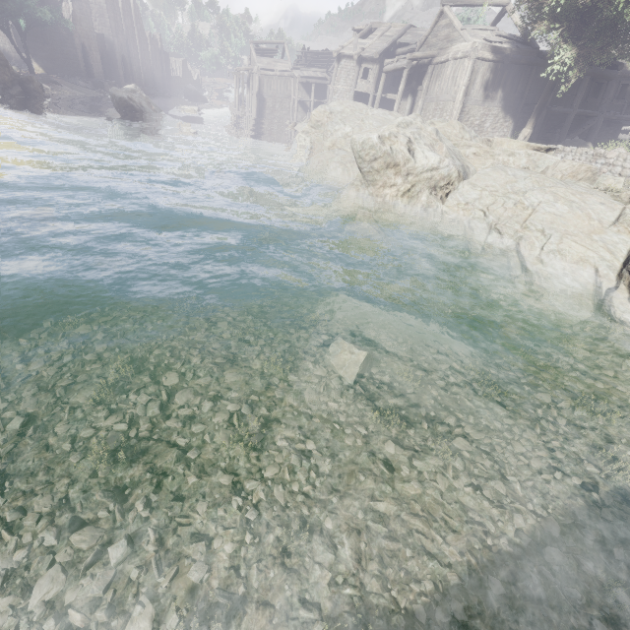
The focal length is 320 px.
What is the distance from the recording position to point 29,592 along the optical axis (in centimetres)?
262

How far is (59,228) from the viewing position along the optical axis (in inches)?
306

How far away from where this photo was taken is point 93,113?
30.5m

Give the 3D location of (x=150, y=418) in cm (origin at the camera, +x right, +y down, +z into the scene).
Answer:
(-207, 131, 396)

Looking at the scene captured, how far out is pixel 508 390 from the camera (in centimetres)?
499

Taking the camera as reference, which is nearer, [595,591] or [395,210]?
[595,591]

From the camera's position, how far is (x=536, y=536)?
3156 mm

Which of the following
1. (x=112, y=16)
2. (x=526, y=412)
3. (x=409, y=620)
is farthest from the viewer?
(x=112, y=16)

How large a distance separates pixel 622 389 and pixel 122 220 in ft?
41.4

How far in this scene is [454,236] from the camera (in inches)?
401

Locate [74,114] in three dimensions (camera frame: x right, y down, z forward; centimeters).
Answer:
(-2141, -1782, 2802)

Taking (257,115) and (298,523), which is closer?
(298,523)

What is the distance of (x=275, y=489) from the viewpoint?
3.36m

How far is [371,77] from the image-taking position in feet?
103

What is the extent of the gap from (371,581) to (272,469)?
1392 mm

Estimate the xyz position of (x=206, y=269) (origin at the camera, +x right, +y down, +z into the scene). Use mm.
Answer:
(-2640, -1111, 7645)

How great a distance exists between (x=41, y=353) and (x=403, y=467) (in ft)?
17.7

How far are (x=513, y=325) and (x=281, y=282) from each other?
16.8 ft

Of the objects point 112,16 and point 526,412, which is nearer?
point 526,412

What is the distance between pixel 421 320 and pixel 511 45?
2443cm

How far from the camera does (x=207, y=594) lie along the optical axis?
267 centimetres

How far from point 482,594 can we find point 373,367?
2.91 m

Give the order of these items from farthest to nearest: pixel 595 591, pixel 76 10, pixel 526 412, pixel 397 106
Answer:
pixel 76 10
pixel 397 106
pixel 526 412
pixel 595 591
